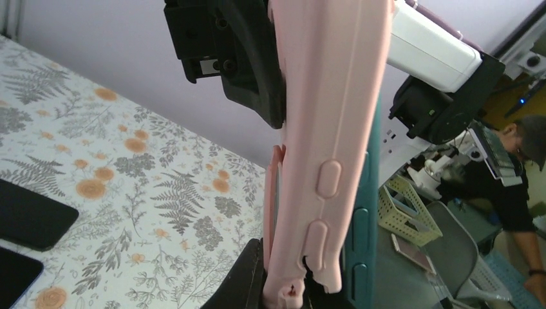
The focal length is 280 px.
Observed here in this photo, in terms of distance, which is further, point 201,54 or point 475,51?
point 475,51

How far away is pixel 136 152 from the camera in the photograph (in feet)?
1.824

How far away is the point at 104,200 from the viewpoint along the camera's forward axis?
17.42 inches

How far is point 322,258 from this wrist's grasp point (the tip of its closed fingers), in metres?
0.041

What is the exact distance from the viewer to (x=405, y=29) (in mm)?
261

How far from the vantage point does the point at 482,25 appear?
63.5cm

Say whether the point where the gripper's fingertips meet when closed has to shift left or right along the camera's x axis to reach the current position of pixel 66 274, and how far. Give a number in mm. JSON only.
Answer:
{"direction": "left", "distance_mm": 259}

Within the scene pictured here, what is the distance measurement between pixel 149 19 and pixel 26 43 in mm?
310

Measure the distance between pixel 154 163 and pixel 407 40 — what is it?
491 millimetres

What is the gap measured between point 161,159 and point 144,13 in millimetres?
339

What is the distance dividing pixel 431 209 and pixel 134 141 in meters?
1.027

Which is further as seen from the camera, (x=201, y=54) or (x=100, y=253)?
(x=100, y=253)

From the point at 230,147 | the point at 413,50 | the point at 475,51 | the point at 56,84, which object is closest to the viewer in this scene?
the point at 413,50

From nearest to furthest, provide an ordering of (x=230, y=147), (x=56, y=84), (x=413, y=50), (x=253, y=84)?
(x=253, y=84)
(x=413, y=50)
(x=56, y=84)
(x=230, y=147)

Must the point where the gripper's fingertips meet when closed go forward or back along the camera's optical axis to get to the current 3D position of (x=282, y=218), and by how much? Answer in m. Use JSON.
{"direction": "back", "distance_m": 0.038}

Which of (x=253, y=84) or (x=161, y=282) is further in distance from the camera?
(x=161, y=282)

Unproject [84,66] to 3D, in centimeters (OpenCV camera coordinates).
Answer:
(-47.2, -21.6, 68.5)

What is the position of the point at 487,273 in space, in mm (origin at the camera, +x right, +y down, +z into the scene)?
(827, 465, 1067)

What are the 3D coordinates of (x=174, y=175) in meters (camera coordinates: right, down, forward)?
(-0.203, 0.044, 0.569)

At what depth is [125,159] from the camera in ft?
1.737

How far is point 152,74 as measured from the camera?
2.293 feet

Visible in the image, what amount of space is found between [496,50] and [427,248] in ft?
2.094

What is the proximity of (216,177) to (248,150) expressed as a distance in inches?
7.89

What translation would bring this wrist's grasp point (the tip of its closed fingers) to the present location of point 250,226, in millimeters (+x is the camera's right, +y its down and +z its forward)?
(-52, 116, 484)

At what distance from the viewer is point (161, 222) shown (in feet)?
1.545

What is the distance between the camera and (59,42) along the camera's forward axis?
0.656 metres

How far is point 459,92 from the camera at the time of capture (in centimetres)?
34.0
